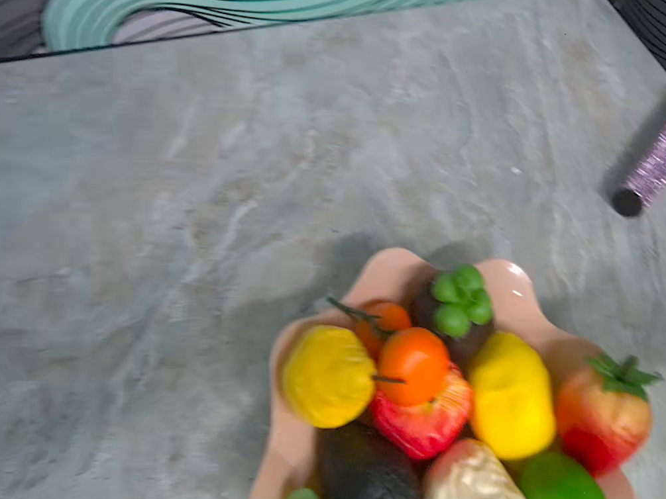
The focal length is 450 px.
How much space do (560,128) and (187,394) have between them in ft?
1.490

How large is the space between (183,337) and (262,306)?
59mm

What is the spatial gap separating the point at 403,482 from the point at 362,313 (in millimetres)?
104

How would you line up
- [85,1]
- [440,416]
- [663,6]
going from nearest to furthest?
[440,416], [85,1], [663,6]

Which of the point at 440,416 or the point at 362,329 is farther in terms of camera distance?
the point at 362,329

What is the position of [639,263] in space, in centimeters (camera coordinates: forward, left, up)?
(40.4, -31.7, -1.4)

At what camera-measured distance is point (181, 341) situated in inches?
14.52

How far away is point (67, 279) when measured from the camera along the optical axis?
392mm

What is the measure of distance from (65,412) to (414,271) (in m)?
0.250

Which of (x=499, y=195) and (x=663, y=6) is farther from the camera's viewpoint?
(x=663, y=6)

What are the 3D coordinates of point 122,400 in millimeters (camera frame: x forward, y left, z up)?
(350, 139, -99)

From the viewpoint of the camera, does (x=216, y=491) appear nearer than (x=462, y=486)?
No

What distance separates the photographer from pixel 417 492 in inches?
10.19

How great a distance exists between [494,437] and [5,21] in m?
0.539

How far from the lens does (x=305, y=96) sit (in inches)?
19.21

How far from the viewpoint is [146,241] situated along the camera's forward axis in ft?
1.335

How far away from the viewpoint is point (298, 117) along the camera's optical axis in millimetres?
474

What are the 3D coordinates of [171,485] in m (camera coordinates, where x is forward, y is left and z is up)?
(0.323, 0.101, -0.147)

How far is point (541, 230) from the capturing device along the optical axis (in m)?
0.419

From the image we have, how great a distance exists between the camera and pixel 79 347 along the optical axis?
0.367 meters

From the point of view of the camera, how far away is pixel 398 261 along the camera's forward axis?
33.2 cm

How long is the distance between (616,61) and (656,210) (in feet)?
0.759

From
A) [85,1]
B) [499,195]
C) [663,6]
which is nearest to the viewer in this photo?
[499,195]
